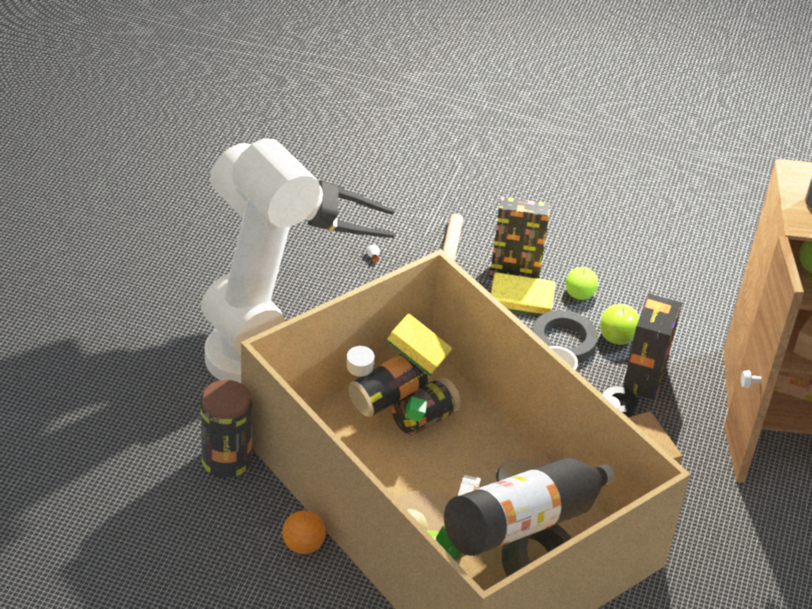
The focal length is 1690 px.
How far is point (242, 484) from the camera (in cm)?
271.9
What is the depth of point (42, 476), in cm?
270.4
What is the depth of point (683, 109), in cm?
354.1
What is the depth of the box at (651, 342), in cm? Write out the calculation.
Physical size ≈ 17.9 cm
Edge pixels: (639, 395), (663, 297)
Apparent size = √((663 − 639)² + (395 − 297)²) = 101 px
Distance from the camera = focal length × physical size ÷ apparent size = 1690 × 17.9 ÷ 101 = 299.5 cm
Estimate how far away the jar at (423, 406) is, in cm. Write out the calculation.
Physical size ≈ 11.6 cm
Edge pixels: (396, 422), (457, 389)
Apparent size = √((457 − 396)² + (422 − 389)²) = 69 px
Distance from the camera = focal length × physical size ÷ apparent size = 1690 × 11.6 ÷ 69 = 284.1 cm
